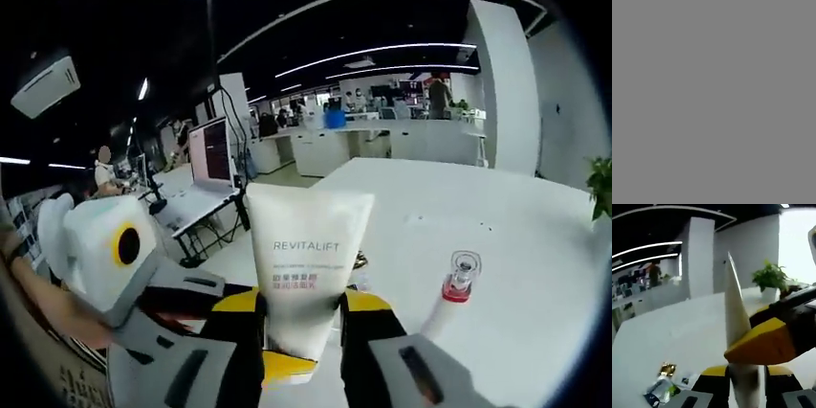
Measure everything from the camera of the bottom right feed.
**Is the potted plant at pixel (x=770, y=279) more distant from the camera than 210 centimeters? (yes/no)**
no

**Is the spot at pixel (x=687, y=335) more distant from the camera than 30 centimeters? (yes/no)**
yes

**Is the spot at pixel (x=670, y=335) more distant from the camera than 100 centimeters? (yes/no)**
no

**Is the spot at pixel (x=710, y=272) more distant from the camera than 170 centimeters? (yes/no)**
yes

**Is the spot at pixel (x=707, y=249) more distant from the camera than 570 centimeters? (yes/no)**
no

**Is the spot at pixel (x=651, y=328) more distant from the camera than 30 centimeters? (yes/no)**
yes

